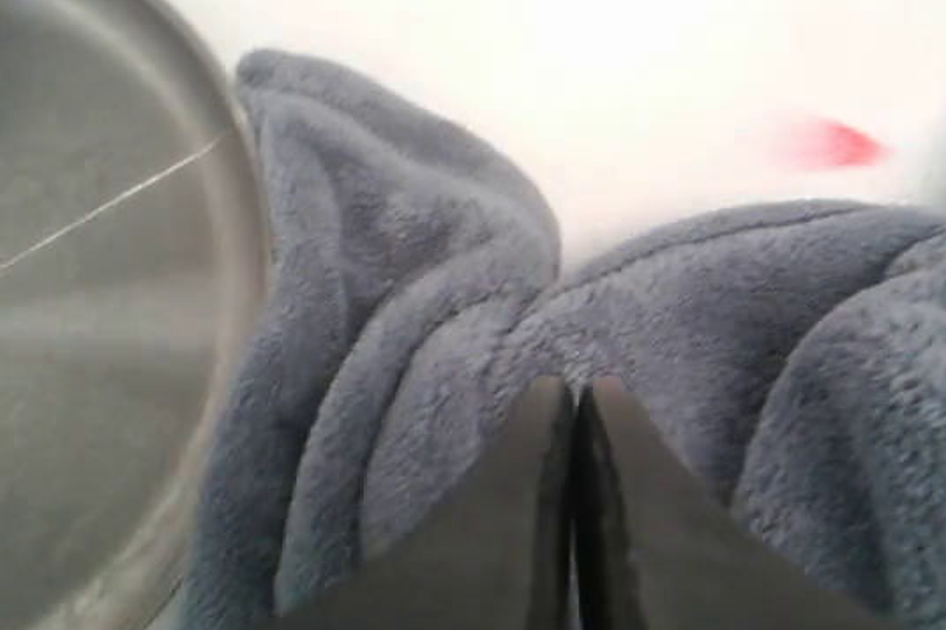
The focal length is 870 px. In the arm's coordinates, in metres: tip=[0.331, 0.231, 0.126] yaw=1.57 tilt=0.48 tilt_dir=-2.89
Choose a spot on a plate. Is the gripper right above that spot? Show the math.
Plate: at (89, 299)
Spot straight below the gripper: (617, 404)
Error right in the image: about -0.169 m
Error up in the image: about 0.029 m
Image right, in the arm's axes = (cos(yaw), sin(yaw)) = (cos(1.57), sin(1.57)) = (0.001, 1.000)
Image up, in the arm's axes = (-sin(yaw), cos(yaw)) = (-1.000, 0.001)
Move = error right * image right + error up * image up = -0.169 * (0.001, 1.000) + 0.029 * (-1.000, 0.001) = (-0.029, -0.169) m
Target = tip + move = (0.331, 0.231) + (-0.029, -0.169) = (0.302, 0.062) m
Distance to move = sqrt((-0.029)^2 + (-0.169)^2) = 0.171 m
Lined up (within 0.02 m)? 0.171 >= 0.02, so no
